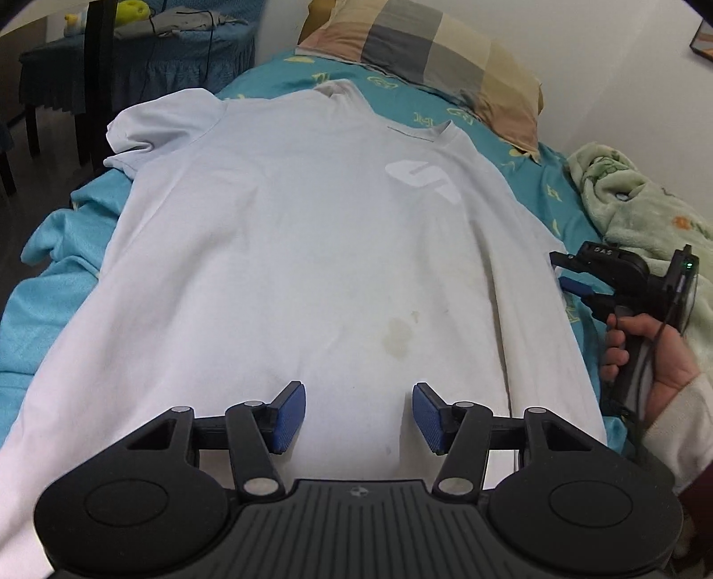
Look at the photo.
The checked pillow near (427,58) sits 69cm from the camera.
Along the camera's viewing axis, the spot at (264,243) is 21cm out.
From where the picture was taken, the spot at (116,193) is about 21cm away.
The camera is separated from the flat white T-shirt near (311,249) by 23cm.
